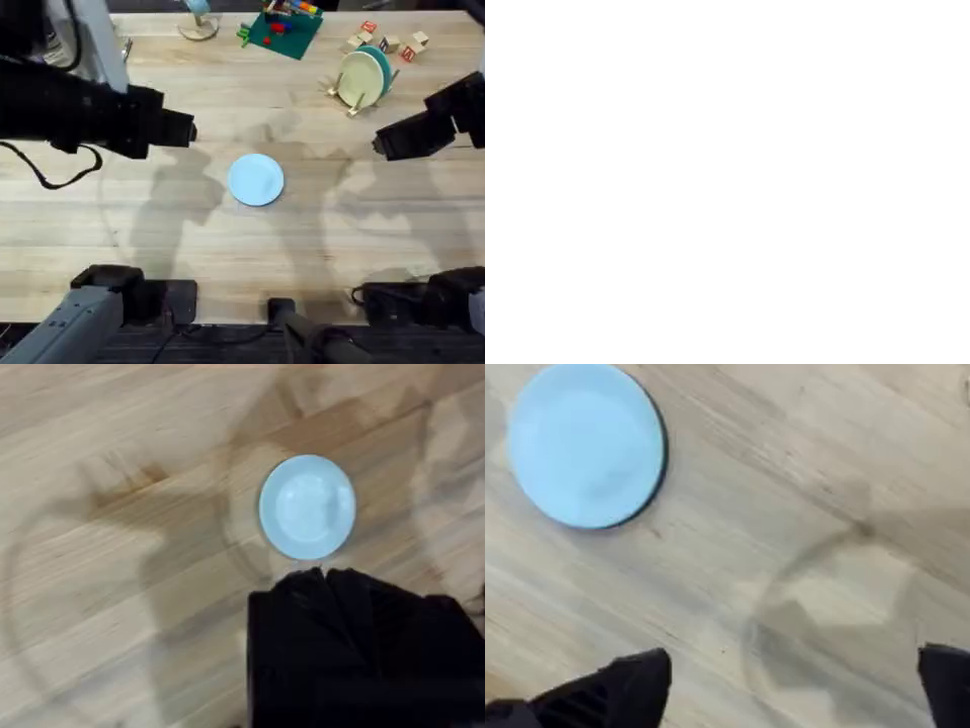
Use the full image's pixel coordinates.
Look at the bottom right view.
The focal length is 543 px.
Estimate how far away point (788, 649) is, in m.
0.403
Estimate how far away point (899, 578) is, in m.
0.383
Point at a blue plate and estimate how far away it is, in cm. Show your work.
Location: (586, 443)
Edges: (506, 445), (666, 445)
Size in pixels = 666 - 506 = 160 px
True size ≈ 12.0 cm
Depth = focal length · true size / size in pixels = 543 · 12.0 / 160 = 40.7 cm
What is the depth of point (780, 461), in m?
0.377
